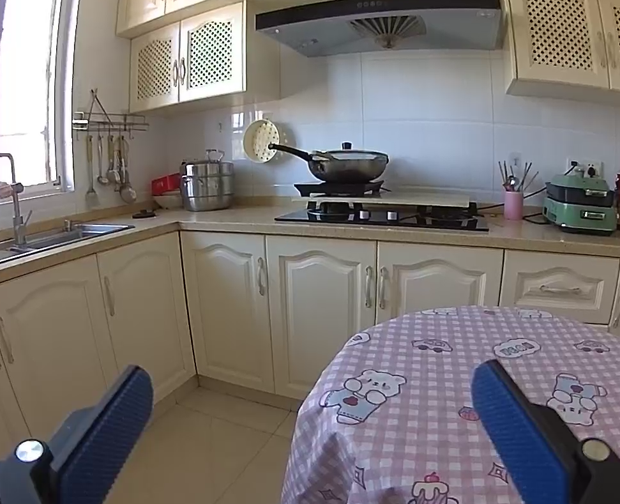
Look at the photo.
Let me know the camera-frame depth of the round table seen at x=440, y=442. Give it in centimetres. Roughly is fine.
39cm.
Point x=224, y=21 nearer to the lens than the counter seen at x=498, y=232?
No.
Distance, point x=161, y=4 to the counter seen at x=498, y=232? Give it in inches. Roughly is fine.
72in.
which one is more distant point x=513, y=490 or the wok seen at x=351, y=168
The wok seen at x=351, y=168.
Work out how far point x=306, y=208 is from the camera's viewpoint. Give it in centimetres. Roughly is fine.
174cm.
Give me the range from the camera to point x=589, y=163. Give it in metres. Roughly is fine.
1.40m.
